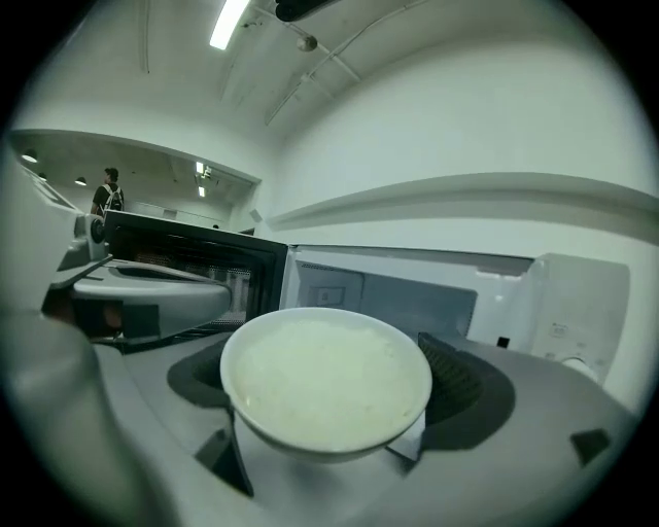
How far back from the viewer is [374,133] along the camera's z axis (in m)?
0.904

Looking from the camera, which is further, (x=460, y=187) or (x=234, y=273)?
(x=460, y=187)

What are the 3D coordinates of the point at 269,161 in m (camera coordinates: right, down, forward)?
(-0.966, -1.624, 2.170)

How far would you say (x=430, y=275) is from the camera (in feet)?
0.406

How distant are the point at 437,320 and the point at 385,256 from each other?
0.906 feet

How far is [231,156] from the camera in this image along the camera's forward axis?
5.919 ft

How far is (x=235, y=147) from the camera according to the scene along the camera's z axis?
1.804 m

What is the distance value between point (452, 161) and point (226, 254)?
3.095 ft

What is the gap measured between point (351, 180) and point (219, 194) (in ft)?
17.106

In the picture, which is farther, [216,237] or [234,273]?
[234,273]

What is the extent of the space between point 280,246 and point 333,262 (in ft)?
0.389

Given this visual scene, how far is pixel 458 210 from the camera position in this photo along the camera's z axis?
63.3 centimetres

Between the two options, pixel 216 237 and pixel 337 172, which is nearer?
pixel 216 237

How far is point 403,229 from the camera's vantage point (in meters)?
0.856

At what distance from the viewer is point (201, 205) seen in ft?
14.411

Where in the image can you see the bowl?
(325,383)

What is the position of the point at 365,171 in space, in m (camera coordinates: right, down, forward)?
(0.239, -0.598, 0.934)

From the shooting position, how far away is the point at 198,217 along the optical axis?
14.737 ft
